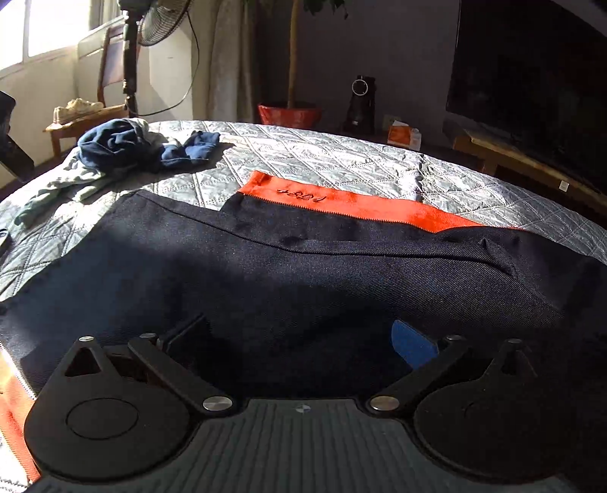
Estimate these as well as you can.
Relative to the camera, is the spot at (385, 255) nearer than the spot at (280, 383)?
no
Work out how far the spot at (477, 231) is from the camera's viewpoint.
The camera is 20.7 centimeters from the spot at (477, 231).
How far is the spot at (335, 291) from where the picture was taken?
Close to 16.9 centimeters.
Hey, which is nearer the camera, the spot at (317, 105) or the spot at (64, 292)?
The spot at (64, 292) is nearer.
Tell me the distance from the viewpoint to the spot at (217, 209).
Roughly 26.6 centimeters.
